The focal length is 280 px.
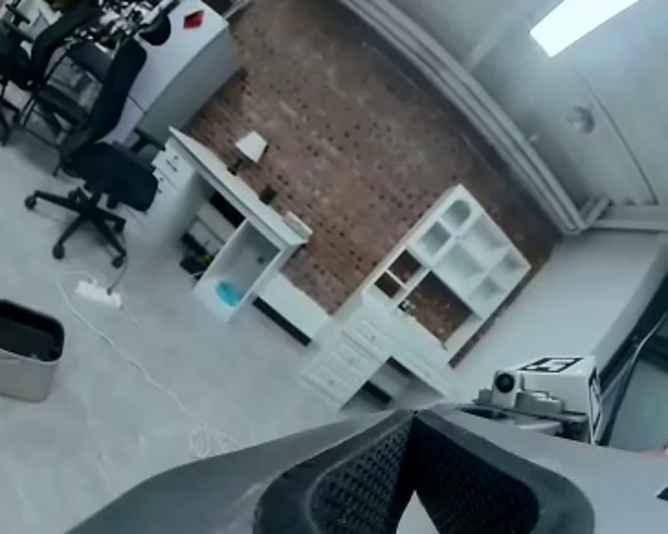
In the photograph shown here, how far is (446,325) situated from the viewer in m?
2.40

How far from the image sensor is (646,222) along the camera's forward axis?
1243mm

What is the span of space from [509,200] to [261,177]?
2.26 metres

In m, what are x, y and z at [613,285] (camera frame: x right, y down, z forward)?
(1.999, 0.122, 1.362)

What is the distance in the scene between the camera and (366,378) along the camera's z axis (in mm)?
1848

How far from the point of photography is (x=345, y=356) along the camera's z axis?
72.05 inches

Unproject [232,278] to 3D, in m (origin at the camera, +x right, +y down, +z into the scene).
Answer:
(-0.818, 0.084, 2.248)

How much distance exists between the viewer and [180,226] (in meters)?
2.20

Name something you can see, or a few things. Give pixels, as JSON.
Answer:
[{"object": "container", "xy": [13, 345]}]

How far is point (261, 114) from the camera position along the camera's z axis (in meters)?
2.28

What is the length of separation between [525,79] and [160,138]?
2.94 metres

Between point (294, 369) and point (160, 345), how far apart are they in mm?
965

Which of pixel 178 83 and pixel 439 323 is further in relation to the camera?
pixel 439 323

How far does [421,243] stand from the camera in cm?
206.0

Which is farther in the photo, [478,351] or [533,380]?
[478,351]

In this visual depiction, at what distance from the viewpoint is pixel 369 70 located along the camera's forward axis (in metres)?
2.17

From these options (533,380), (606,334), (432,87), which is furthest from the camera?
(432,87)

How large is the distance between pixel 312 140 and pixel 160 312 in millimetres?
1716
